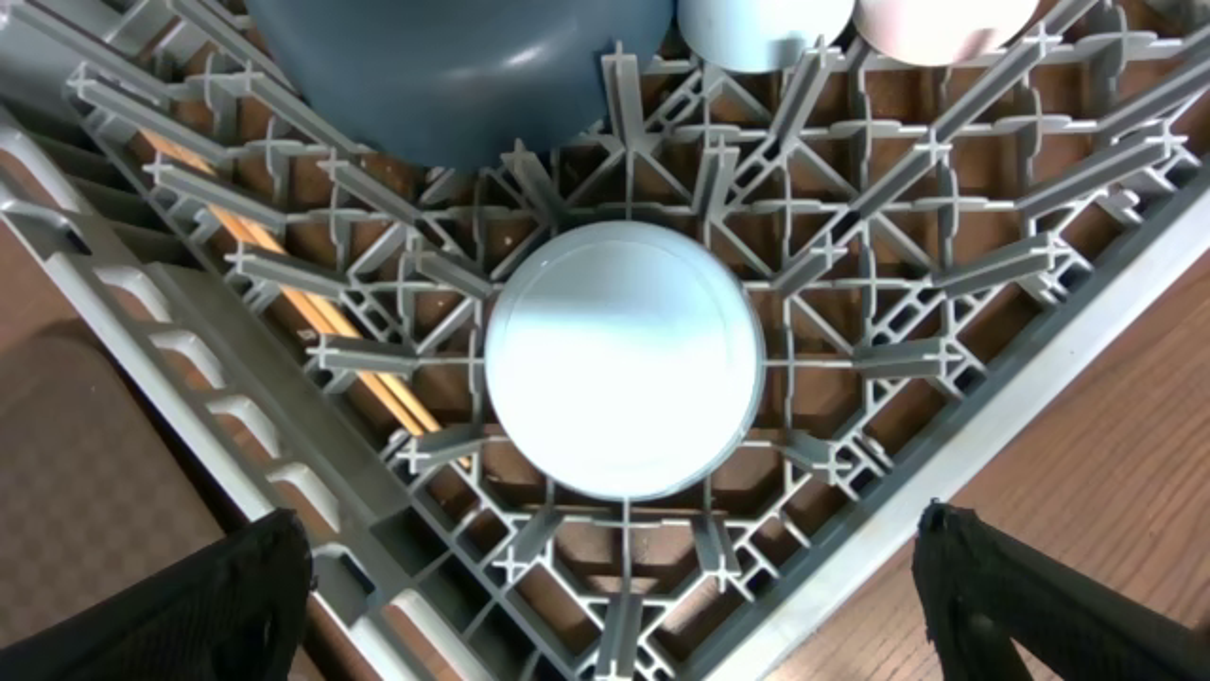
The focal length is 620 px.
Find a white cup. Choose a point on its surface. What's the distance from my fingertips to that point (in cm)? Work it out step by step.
Where the fingertips would meet: at (598, 563), depth ~ 9.5 cm
White cup: at (749, 36), depth ~ 24.8 cm
Ahead = object depth - fingertip depth = 24.8 - 9.5 = 15.3 cm
Right of the fingertips ~ 6.1 cm
Down from the fingertips ~ -15.7 cm
Total distance = sqrt(ahead**2 + right**2 + down**2) = sqrt(15.3**2 + 6.1**2 + (-15.7)**2) = 22.8 cm
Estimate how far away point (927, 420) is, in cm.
29.0
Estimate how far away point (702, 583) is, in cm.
29.8
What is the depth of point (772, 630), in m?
0.270
